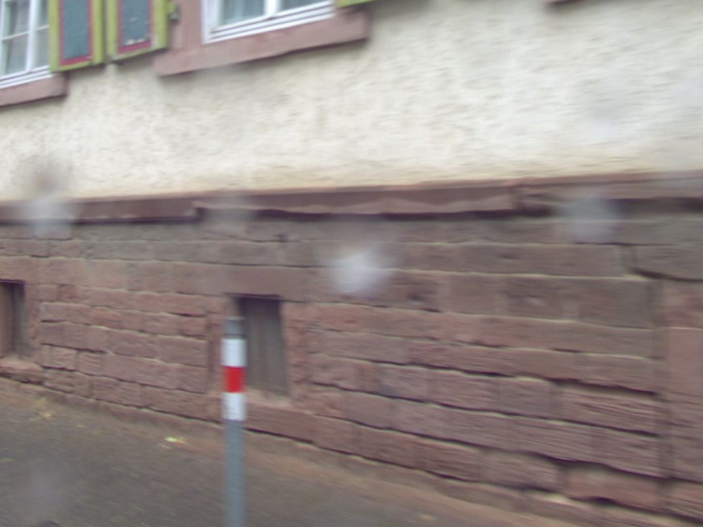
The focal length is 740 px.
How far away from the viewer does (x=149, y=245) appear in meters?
4.34

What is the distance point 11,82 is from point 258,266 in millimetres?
2831

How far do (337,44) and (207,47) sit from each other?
84 cm

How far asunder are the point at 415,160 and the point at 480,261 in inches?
21.0

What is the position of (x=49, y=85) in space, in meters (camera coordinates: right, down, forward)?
(-2.02, -1.16, 4.70)

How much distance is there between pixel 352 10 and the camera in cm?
356

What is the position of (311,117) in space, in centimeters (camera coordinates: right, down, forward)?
(-20, -72, 373)

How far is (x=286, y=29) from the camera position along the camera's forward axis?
372 cm

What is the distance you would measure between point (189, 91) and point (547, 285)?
2215 mm

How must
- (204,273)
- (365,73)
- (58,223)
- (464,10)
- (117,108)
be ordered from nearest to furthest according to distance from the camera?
(464,10) → (365,73) → (204,273) → (117,108) → (58,223)

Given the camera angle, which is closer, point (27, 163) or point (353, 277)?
point (353, 277)

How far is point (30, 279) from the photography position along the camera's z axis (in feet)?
16.1

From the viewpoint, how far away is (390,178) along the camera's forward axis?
11.6 ft

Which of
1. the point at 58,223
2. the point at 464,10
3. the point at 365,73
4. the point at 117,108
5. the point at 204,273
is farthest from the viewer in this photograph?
the point at 58,223

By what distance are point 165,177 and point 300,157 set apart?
95 cm

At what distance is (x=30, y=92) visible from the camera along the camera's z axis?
4829 mm

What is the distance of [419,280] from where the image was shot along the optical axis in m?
3.44

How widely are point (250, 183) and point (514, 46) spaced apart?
1.50 meters

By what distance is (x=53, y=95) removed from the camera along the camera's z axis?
4.70m

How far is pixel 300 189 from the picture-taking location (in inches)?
150

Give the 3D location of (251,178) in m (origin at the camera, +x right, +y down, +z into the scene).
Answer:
(-0.54, -0.44, 3.95)

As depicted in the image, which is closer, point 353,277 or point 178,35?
point 353,277

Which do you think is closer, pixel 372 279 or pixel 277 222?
pixel 372 279
